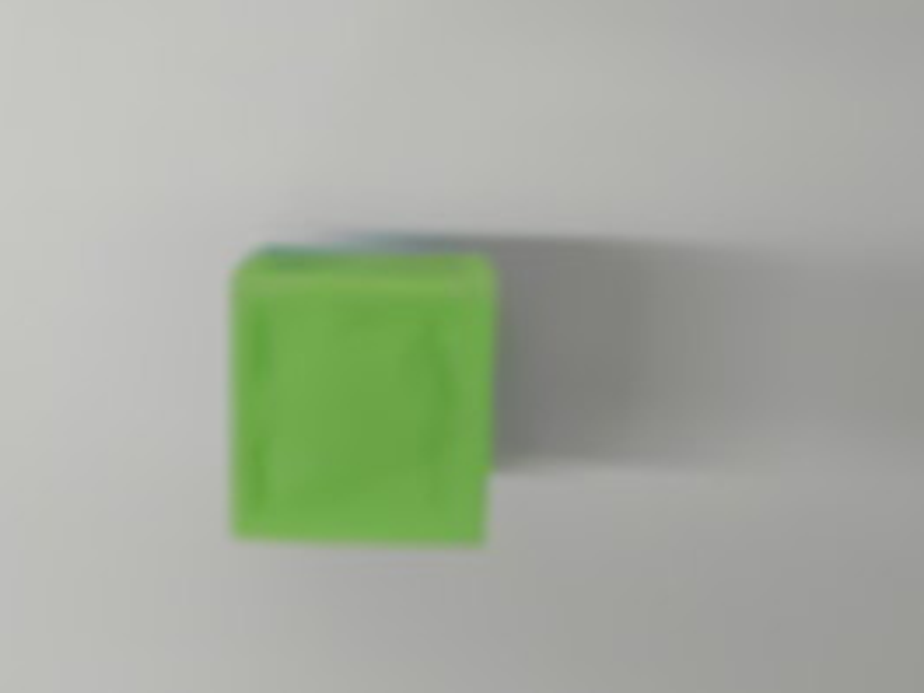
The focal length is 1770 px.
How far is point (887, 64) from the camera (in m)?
0.443
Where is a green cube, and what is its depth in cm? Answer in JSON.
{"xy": [358, 344], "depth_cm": 35.6}
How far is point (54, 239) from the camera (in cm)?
45.5
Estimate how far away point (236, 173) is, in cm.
45.0
